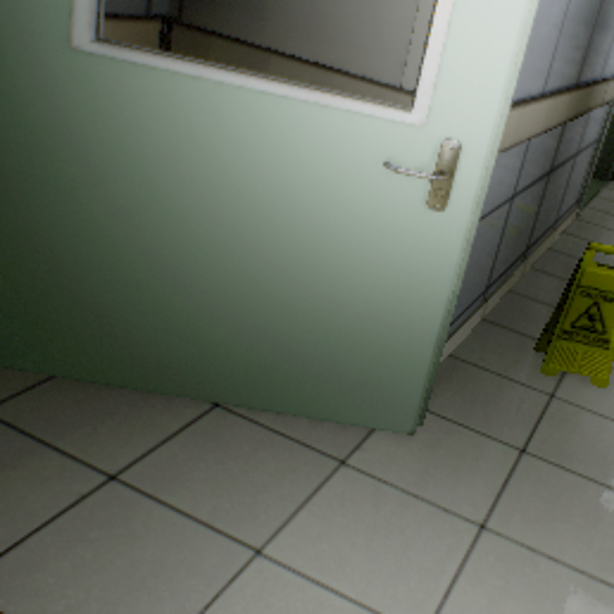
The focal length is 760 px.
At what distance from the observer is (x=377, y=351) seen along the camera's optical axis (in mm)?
2551

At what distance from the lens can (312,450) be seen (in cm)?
257

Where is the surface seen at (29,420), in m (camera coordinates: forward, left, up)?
(2.52, 0.83, -0.35)

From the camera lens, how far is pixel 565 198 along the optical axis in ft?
16.5

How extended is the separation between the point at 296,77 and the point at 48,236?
969 mm

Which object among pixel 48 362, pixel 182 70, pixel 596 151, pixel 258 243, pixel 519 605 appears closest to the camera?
pixel 519 605

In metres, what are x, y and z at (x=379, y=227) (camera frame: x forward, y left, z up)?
(2.37, -0.24, 0.25)

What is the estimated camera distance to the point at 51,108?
7.59 ft

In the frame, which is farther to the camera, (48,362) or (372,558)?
(48,362)

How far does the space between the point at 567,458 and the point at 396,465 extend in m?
0.69

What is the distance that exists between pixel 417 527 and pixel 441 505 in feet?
0.47

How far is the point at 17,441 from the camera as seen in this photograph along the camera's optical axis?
2.42 metres

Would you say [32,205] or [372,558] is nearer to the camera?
[372,558]

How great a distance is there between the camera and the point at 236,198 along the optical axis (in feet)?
7.78

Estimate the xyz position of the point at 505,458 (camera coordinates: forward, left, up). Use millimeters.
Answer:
(2691, -732, -547)

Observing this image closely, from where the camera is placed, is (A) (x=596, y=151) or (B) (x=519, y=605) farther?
(A) (x=596, y=151)

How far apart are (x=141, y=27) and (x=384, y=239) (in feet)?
3.89

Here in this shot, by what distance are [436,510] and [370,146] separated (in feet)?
3.77

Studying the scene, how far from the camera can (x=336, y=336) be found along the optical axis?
8.34ft

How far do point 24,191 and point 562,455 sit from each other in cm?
203

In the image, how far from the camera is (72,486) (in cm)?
228

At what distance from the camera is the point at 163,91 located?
2257mm

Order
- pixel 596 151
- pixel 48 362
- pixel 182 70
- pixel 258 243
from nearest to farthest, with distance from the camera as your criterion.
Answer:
pixel 182 70 → pixel 258 243 → pixel 48 362 → pixel 596 151
